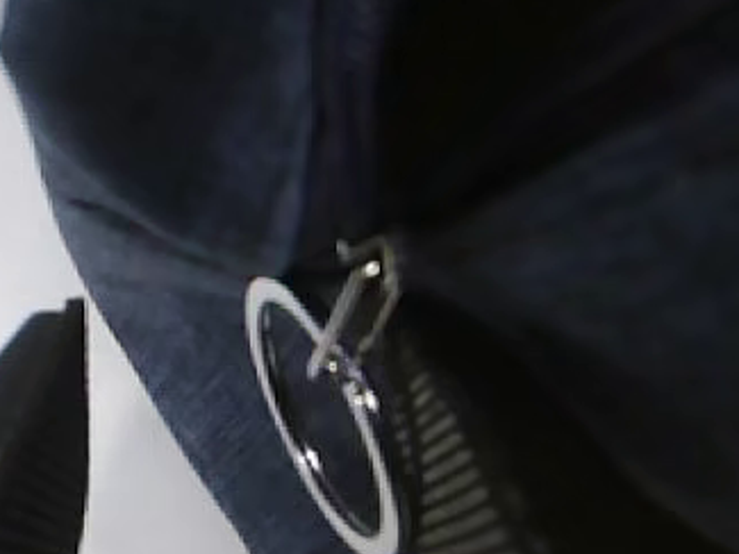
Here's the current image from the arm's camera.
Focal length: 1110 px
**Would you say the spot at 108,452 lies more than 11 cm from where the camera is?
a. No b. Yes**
b. Yes

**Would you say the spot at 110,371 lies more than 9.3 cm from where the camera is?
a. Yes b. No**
a. Yes

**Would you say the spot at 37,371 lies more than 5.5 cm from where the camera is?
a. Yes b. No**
a. Yes

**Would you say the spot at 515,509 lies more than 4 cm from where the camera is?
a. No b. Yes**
b. Yes

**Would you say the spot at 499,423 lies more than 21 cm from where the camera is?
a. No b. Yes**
a. No

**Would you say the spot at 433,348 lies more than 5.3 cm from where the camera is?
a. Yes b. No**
a. Yes

